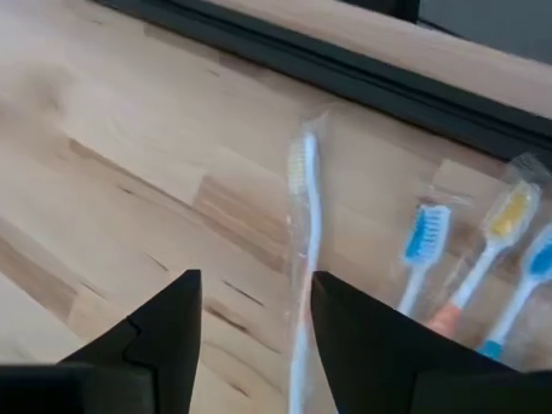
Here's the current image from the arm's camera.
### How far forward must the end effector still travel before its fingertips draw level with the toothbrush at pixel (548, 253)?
The gripper's remaining advance to be level with the toothbrush at pixel (548, 253) is 6.1 cm.

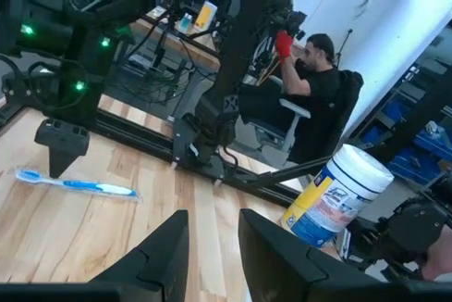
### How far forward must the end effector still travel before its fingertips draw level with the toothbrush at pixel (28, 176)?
The gripper's remaining advance to be level with the toothbrush at pixel (28, 176) is 31.1 cm.

